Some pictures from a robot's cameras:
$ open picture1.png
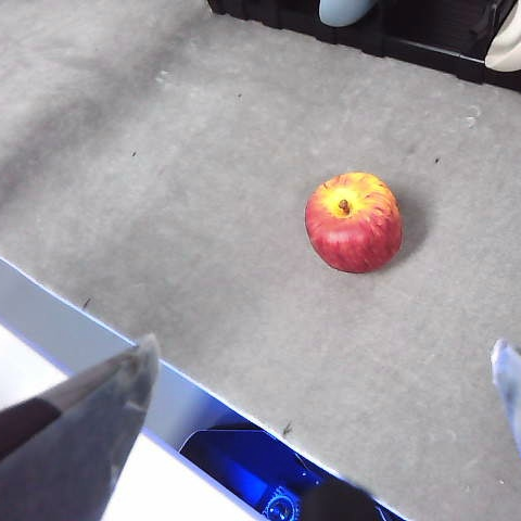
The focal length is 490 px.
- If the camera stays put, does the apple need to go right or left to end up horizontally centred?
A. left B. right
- A.
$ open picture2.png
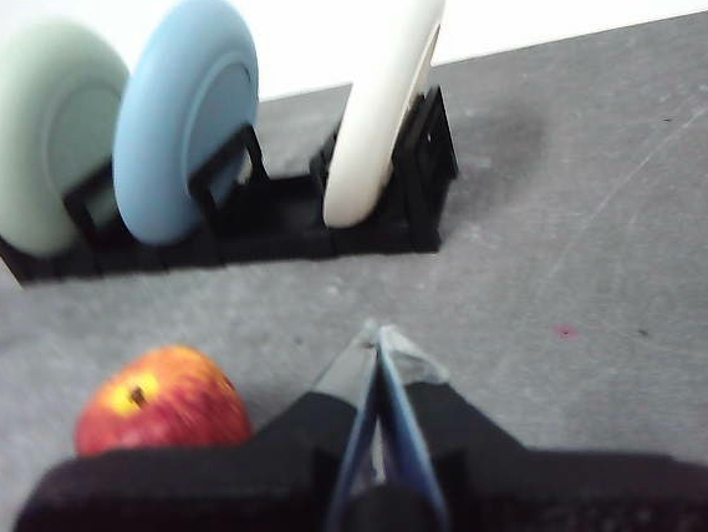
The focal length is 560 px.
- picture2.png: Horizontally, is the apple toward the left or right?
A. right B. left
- B.
